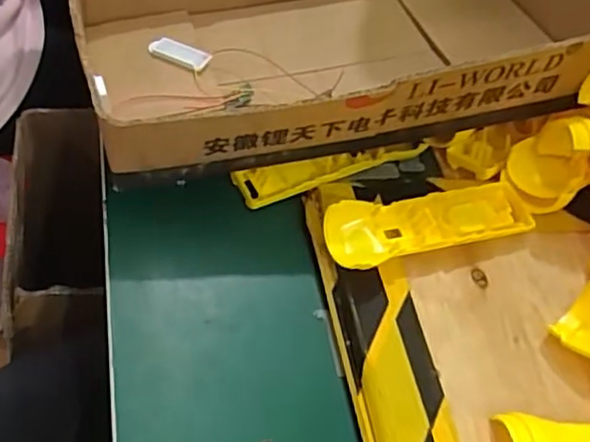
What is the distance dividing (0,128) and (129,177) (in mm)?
389

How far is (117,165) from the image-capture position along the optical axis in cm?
43.0

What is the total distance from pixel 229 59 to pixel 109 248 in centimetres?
20.6

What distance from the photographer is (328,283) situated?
482 millimetres

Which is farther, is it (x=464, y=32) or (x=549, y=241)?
(x=464, y=32)

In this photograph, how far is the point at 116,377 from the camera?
399 mm

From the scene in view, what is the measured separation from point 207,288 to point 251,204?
0.081 meters

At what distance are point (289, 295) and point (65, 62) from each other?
574mm

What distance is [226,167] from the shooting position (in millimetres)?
470

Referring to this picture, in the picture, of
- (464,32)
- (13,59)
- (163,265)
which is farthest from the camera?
(13,59)

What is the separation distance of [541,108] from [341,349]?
0.833 ft

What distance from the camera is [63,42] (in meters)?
0.841

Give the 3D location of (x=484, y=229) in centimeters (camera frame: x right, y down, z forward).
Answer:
(13.8, 0.5, 51.9)

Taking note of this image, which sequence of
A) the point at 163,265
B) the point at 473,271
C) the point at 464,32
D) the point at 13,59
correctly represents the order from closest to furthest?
the point at 163,265, the point at 473,271, the point at 464,32, the point at 13,59

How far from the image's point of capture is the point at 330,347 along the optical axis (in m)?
0.454

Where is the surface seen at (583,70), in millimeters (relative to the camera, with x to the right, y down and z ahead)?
(206, -113, 514)

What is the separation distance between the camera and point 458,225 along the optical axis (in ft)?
1.672

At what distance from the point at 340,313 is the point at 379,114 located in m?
0.146

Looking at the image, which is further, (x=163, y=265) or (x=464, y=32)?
(x=464, y=32)

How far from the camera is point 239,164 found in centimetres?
47.2

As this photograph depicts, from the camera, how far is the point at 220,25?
587mm

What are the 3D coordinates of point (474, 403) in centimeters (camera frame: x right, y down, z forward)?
(11.0, 11.8, 44.6)
